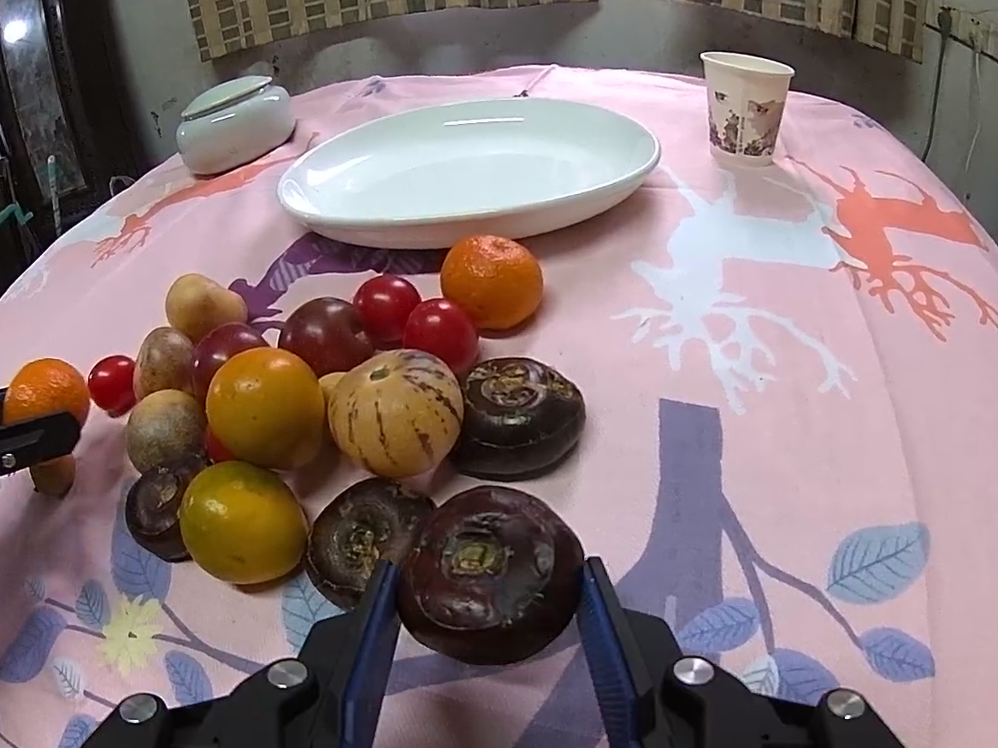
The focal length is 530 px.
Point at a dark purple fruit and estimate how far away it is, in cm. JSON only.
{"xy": [492, 573], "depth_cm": 10.7}
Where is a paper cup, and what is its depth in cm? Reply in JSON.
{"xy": [746, 107], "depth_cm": 28.8}
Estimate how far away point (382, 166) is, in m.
0.362
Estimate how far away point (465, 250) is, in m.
0.215
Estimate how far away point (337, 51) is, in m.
0.911
